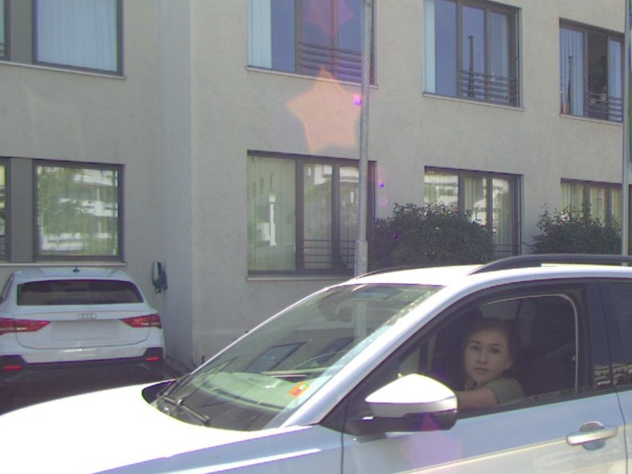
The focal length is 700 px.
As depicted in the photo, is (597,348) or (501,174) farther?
(501,174)

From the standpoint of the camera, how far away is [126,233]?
13.3 m

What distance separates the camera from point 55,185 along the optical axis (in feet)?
43.7

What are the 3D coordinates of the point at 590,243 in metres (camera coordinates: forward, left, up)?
(12.00, -4.92, -0.11)

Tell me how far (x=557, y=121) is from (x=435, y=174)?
3032 millimetres

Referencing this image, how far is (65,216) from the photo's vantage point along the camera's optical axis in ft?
43.8

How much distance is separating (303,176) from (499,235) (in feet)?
14.9

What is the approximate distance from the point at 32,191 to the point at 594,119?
36.7 feet

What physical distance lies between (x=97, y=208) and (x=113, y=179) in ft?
2.00

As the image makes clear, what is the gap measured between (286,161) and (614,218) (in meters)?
6.56

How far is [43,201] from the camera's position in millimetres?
13201

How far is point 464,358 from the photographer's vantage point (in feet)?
11.5

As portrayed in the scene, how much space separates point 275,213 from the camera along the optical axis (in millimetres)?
12194

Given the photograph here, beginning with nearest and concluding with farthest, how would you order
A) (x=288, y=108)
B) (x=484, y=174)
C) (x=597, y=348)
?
(x=597, y=348) < (x=288, y=108) < (x=484, y=174)

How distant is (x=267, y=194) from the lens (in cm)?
1212

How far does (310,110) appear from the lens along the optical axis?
12.0m

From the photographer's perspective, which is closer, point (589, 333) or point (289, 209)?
point (589, 333)

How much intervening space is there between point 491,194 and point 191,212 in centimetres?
623

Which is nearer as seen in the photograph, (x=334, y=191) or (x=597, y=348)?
(x=597, y=348)

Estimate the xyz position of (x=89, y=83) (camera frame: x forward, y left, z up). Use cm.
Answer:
(1313, 394, 259)

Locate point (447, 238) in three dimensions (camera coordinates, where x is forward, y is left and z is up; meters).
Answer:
(10.71, -2.06, -0.03)

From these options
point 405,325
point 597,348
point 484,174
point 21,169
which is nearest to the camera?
point 405,325

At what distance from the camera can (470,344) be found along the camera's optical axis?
347cm
